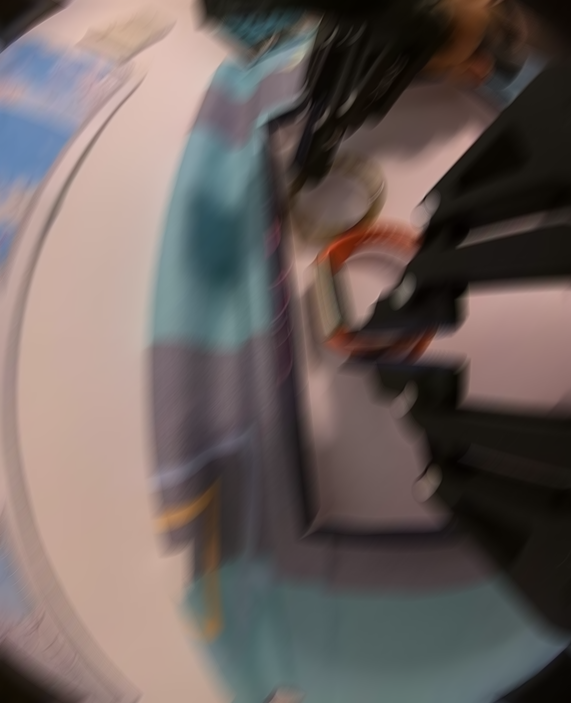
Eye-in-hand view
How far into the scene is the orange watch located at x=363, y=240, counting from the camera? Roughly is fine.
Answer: The depth is 13 centimeters.
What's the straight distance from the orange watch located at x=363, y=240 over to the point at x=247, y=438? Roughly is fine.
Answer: I'd say 15 centimeters.
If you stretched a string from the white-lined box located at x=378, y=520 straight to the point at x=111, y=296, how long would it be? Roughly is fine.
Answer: Roughly 20 centimeters.
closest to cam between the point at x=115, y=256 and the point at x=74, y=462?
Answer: The point at x=74, y=462, by the look of it.
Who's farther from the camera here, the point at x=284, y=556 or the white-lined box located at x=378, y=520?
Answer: It would be the point at x=284, y=556.
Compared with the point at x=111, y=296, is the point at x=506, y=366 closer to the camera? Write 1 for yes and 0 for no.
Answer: 1
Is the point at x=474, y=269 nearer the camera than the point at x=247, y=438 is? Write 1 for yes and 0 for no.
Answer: 1
